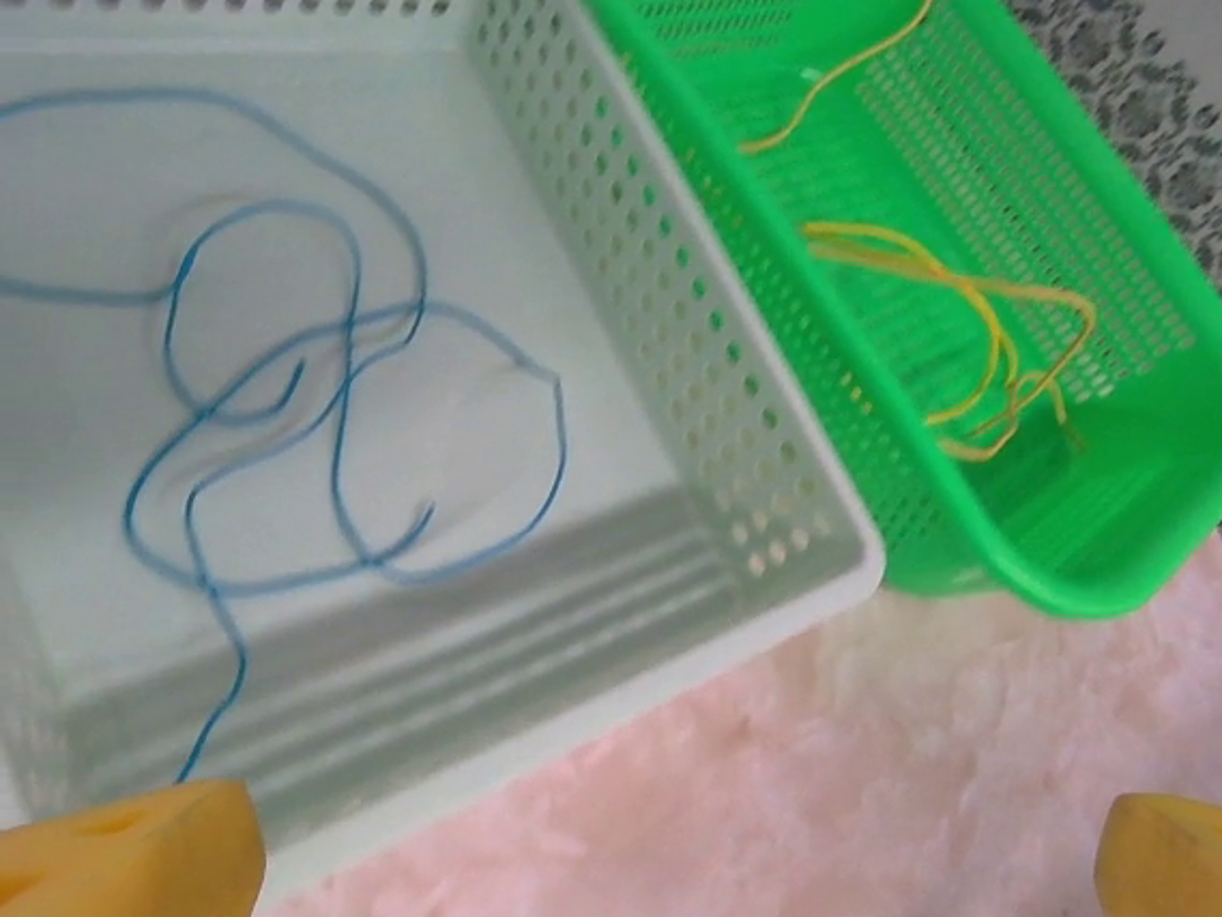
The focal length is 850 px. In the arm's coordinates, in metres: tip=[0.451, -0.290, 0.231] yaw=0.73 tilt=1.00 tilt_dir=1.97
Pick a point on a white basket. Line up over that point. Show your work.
White basket: pixel (709, 531)
Where the gripper would land: (376, 902)
Error right in the picture ≈ 0.113 m
Error up in the picture ≈ 0.149 m
Picture right, in the arm's axes = (cos(yaw), sin(yaw)) = (cos(0.73), sin(0.73)) = (0.745, 0.667)
Picture up, in the arm's axes = (-sin(yaw), cos(yaw)) = (-0.667, 0.745)
Move = error right × picture right + error up × picture up = 0.113 × (0.745, 0.667) + 0.149 × (-0.667, 0.745) = (-0.015, 0.186) m
New position = tip + move = (0.451, -0.290) + (-0.015, 0.186) = (0.436, -0.104) m
Length of the move = √((-0.015)² + 0.186²) = 0.187 m
Lined up to begin with (within 0.02 m)? 0.187 ≥ 0.02, so no
